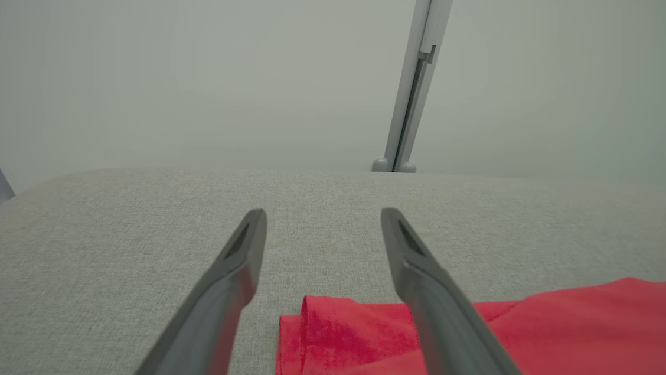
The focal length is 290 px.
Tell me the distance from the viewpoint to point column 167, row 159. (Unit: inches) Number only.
27.8

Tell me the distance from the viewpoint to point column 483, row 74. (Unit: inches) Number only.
24.8

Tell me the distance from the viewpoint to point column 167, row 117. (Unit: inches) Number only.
25.7

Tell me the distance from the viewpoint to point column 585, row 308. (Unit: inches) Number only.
8.3

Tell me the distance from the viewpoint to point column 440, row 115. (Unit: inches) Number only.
26.7

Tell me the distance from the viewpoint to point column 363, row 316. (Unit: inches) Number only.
7.6

